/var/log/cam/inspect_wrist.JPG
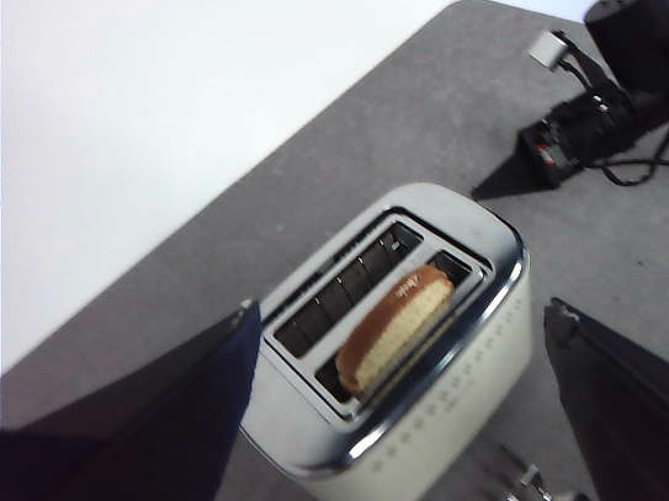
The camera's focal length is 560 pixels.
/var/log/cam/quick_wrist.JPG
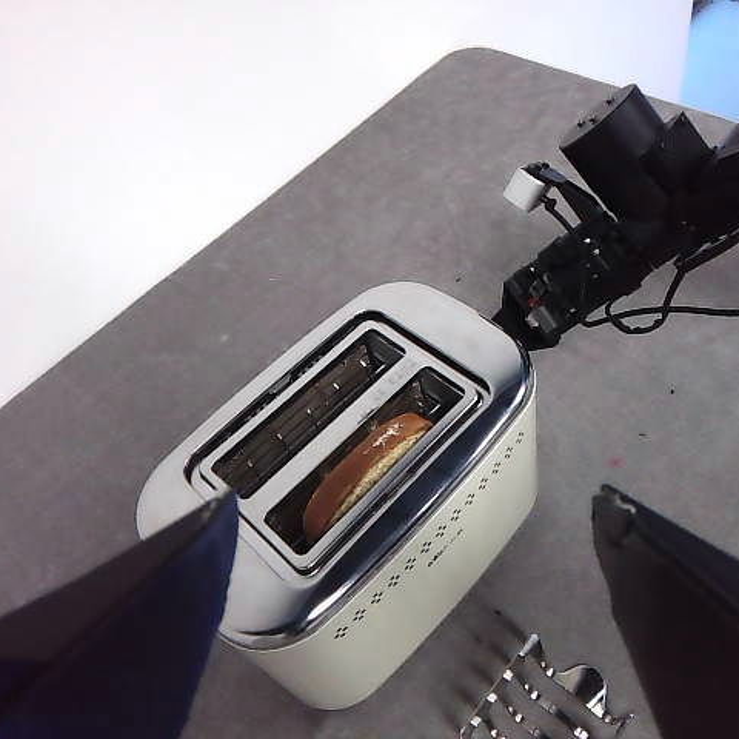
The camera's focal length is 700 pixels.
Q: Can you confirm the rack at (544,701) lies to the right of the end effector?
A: yes
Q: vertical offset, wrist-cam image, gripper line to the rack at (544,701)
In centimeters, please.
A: down: 31.4 centimetres
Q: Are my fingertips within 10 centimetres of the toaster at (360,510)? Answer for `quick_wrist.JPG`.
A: no
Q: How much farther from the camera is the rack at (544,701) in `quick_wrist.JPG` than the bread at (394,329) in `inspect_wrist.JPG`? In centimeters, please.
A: 11.0 centimetres
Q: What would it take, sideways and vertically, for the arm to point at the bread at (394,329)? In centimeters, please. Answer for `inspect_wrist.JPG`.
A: left: 0.6 centimetres; down: 13.8 centimetres
